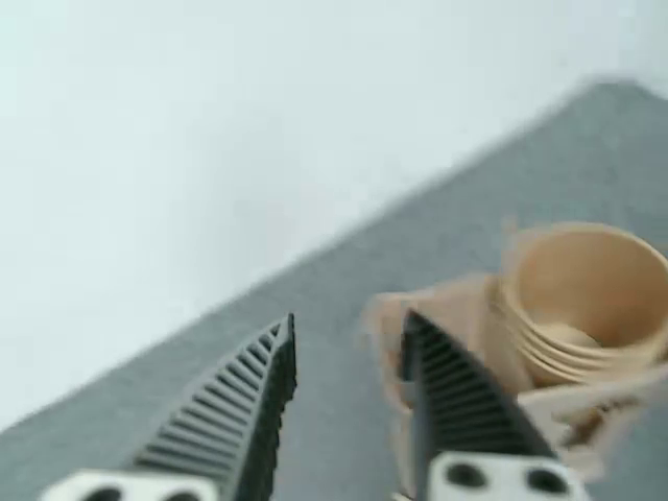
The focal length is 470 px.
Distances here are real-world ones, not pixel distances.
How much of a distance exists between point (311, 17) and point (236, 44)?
0.224ft

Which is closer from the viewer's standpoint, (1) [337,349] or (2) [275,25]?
(2) [275,25]

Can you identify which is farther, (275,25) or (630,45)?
(630,45)

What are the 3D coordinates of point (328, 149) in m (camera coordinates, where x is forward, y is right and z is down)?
(0.467, -0.004, -0.101)

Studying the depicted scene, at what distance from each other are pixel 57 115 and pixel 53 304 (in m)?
0.16

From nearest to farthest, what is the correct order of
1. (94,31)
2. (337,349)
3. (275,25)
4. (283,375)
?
(283,375) < (94,31) < (275,25) < (337,349)

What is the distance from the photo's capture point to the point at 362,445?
38.4cm

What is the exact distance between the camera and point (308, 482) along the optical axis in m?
0.37

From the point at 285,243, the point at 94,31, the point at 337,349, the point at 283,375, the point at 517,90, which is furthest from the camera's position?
the point at 517,90

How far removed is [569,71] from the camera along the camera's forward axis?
23.86 inches

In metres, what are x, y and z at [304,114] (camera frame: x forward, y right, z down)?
(0.430, -0.026, -0.125)

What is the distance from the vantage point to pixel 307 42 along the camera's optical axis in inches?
15.54

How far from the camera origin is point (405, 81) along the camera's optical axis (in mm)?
473

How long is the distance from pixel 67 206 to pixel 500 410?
36.6 cm

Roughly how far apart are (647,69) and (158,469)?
2.456 feet

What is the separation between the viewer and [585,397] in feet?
0.73

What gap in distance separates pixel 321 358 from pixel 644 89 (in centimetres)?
57.1

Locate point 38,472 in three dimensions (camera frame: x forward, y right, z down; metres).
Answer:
(0.414, -0.259, 0.195)

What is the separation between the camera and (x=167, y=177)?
0.39 m

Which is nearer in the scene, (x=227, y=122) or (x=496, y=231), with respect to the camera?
(x=227, y=122)

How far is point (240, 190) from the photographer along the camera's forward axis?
43.8cm

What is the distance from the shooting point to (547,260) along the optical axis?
0.854 ft

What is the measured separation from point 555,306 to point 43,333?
405 millimetres
